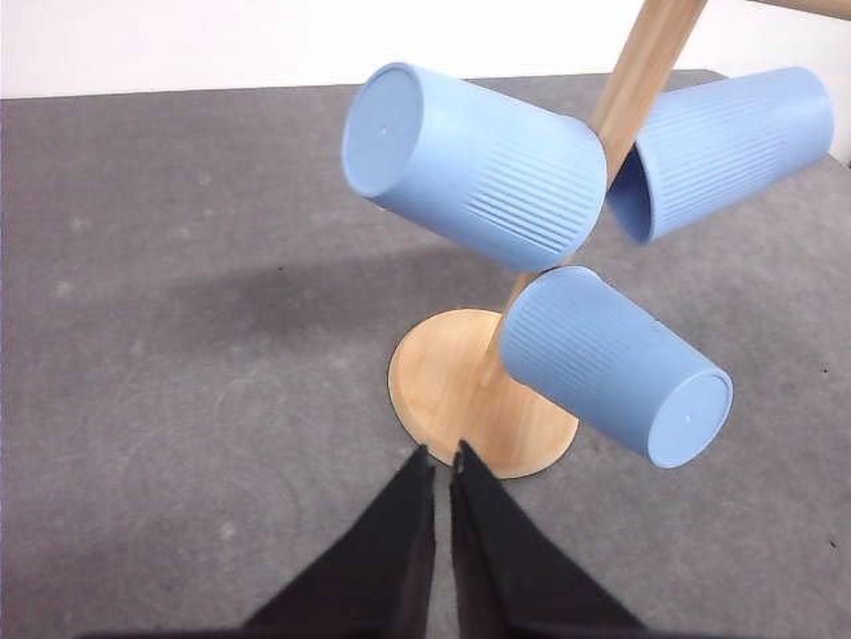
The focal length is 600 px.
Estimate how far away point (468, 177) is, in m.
0.254
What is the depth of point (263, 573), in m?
0.357
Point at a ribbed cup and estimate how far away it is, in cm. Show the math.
Location: (500, 173)
Edges: (346, 125), (599, 212)
Span in pixels = sqrt((599 - 346)^2 + (212 - 125)^2) = 268 px
Real span: about 12.7 cm
Depth = focal length * real span / span in pixels = 600 * 12.7 / 268 = 28.4 cm
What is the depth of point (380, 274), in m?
0.540
